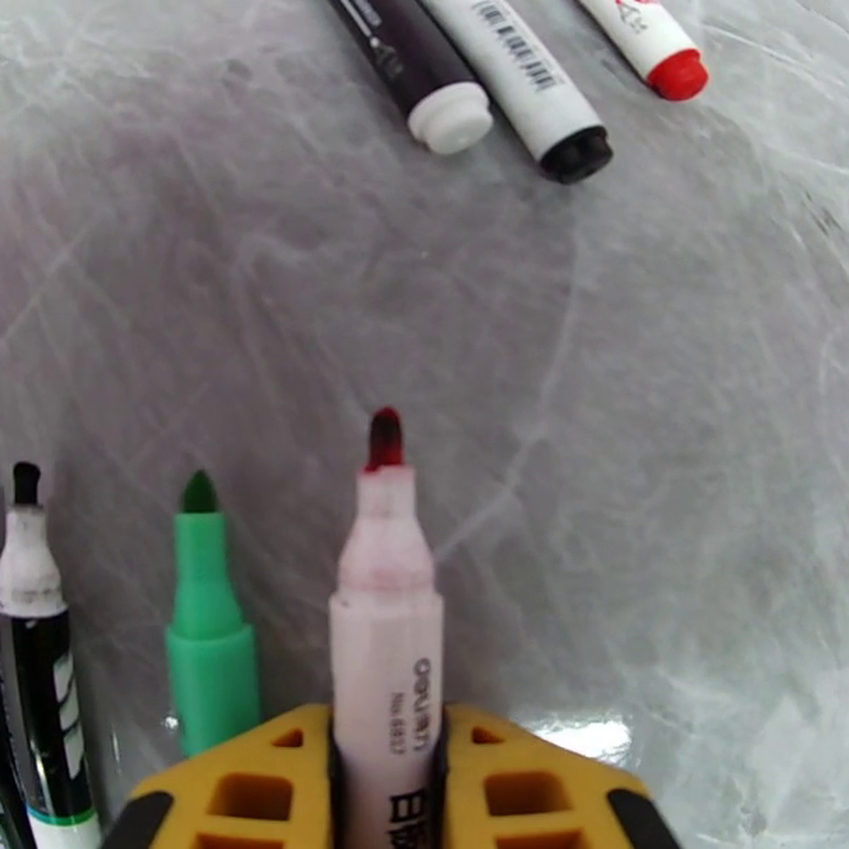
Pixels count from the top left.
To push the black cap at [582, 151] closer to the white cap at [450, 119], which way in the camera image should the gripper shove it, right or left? left
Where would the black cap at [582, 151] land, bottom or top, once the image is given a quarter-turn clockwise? bottom
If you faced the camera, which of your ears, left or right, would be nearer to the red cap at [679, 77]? left
